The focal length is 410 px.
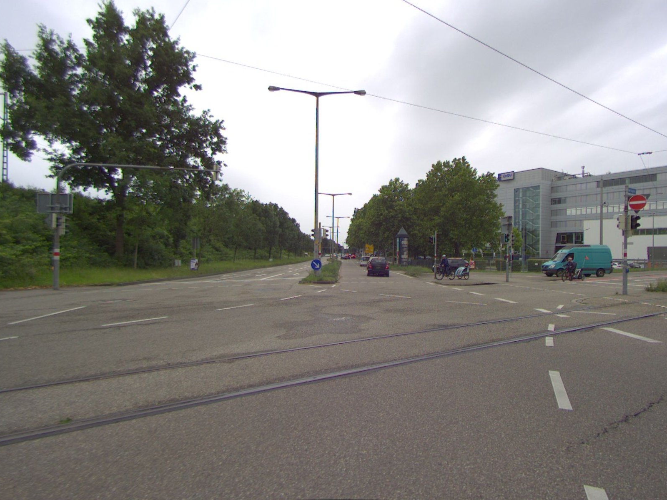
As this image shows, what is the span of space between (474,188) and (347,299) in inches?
1956

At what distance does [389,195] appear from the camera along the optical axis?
6212 centimetres

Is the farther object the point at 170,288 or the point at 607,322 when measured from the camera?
the point at 170,288

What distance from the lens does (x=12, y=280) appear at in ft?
62.0

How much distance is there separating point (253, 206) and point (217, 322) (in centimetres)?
6688

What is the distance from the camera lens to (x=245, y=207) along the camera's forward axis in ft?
196

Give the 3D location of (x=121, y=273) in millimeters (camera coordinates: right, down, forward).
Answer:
(-12879, 1403, 25357)

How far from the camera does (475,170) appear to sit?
5833cm

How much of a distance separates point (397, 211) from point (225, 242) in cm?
3568

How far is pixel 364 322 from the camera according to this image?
8.30 m

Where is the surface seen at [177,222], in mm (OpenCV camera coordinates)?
(-13264, -2254, 35453)

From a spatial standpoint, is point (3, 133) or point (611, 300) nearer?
point (611, 300)

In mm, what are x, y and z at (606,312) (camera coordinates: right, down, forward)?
(6574, 1445, 9678)

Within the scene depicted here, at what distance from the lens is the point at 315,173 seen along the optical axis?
73.5 ft

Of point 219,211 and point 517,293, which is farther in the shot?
point 219,211

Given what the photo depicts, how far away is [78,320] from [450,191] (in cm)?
5621

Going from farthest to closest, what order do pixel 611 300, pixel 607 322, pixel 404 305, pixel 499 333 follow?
pixel 611 300
pixel 404 305
pixel 607 322
pixel 499 333

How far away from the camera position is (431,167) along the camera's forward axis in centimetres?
6248

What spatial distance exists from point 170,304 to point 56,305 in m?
3.08

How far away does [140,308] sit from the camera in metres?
10.4

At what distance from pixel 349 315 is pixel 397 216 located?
50.9m

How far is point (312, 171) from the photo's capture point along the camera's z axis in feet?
73.5

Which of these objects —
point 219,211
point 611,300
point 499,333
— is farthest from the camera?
point 219,211
